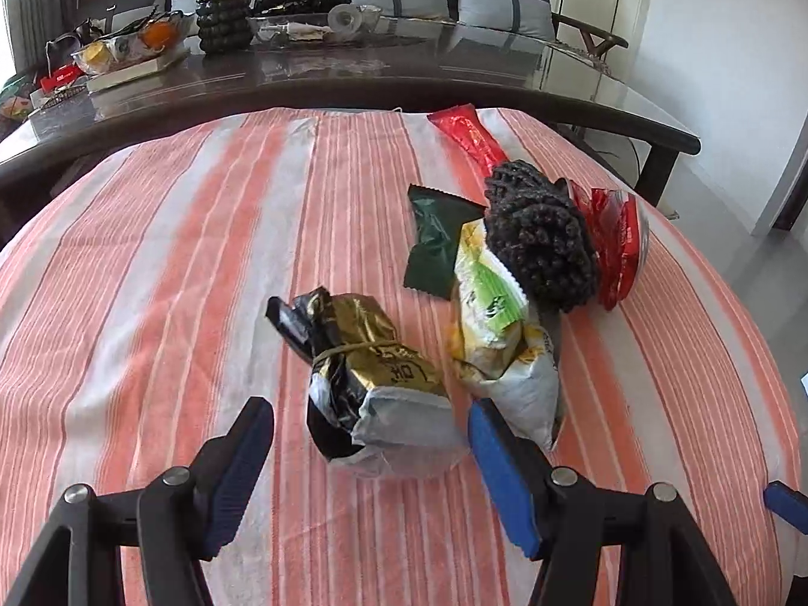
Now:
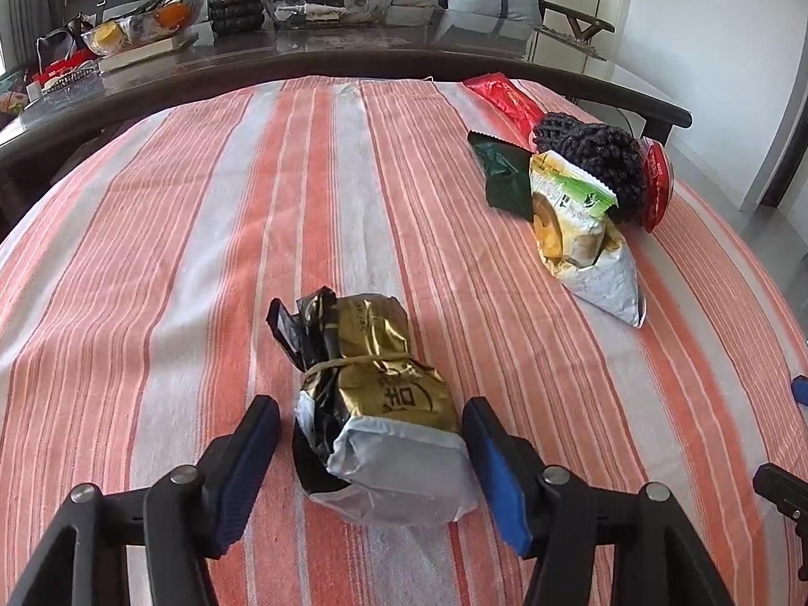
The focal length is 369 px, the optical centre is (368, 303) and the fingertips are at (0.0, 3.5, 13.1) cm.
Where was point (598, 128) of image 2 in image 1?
[531, 201]
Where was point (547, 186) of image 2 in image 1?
[464, 272]
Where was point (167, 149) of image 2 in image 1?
[117, 198]
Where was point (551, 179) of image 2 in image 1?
[470, 263]
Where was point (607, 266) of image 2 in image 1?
[514, 383]
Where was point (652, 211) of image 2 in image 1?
[613, 289]
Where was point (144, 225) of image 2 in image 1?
[80, 289]
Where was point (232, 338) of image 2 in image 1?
[125, 421]
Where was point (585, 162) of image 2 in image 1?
[504, 250]
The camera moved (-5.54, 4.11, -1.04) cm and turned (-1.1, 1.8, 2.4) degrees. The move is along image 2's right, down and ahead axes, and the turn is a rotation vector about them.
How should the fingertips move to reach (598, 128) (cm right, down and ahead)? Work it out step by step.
In image 1: (531, 201)
Lens distortion: too large to triangulate
Depth by eye ≈ 13.6 cm
Right of the camera ≈ 11.0 cm
Down from the camera ≈ -8.3 cm
Offset = (right, down, depth) - fingertips = (11.0, -8.3, 13.6) - (0.0, 3.5, 13.1) = (11.0, -11.8, 0.5) cm
Between the fingers? no
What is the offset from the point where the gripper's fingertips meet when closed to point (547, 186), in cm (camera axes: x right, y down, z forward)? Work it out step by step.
In image 1: (464, 272)
Lens distortion: too large to triangulate
Depth by eye ≈ 16.4 cm
Right of the camera ≈ 9.1 cm
Down from the camera ≈ -5.9 cm
Offset = (right, down, depth) - fingertips = (9.1, -5.9, 16.4) - (0.0, 3.5, 13.1) = (9.1, -9.4, 3.3) cm
Between the fingers? no
